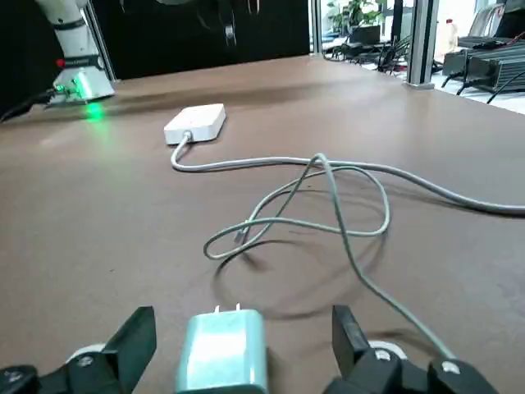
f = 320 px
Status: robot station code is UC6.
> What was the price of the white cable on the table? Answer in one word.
Unknown
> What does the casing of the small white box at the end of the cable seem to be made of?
It seems to be made of hard plastic.
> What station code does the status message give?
The status message gives the station code UC6.
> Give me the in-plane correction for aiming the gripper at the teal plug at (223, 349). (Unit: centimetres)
left: 1.1, down: 1.8
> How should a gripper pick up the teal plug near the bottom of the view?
Grip it gently by the sides of its body and avoid pressing on the metal prongs.
